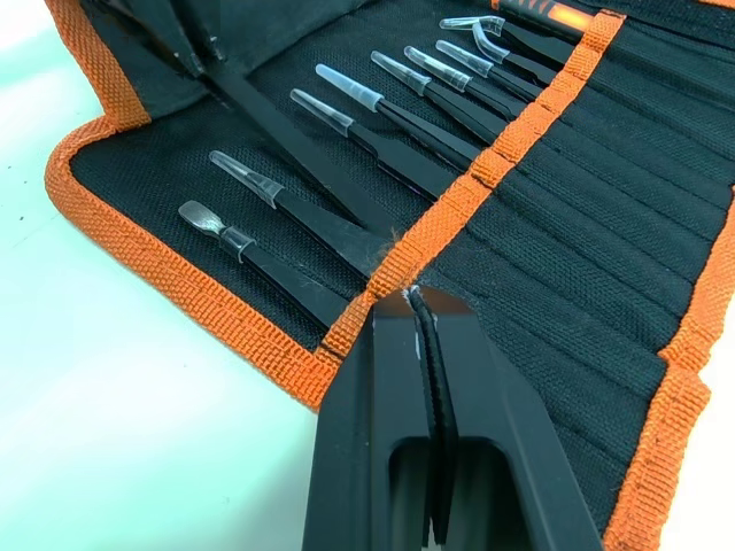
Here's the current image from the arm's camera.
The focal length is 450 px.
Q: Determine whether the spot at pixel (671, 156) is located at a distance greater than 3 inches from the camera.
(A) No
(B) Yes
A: B
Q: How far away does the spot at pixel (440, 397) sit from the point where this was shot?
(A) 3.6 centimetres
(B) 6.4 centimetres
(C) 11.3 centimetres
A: B
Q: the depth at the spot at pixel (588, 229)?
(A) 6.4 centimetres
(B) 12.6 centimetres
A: B
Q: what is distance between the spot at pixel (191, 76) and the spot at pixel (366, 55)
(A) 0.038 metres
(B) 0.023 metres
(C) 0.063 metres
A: C
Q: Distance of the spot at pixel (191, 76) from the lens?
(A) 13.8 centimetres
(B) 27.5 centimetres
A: A
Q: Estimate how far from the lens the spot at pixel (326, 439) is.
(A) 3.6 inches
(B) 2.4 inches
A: B
